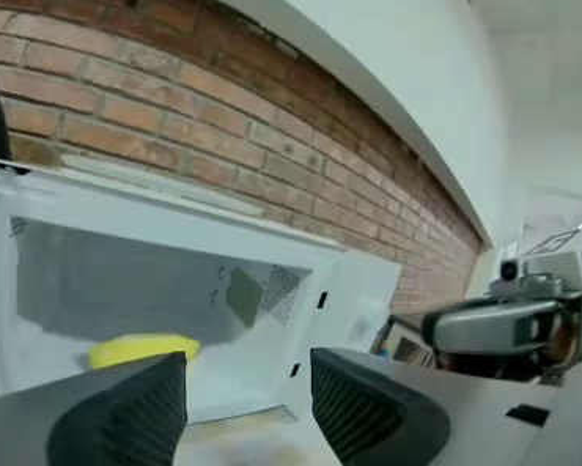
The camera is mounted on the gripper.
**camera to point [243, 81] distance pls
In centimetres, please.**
45.9 centimetres

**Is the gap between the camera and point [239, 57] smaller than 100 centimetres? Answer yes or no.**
yes

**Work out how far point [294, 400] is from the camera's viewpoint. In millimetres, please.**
288 millimetres

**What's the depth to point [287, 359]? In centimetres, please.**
27.8 centimetres

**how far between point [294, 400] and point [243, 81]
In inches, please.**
23.5 inches

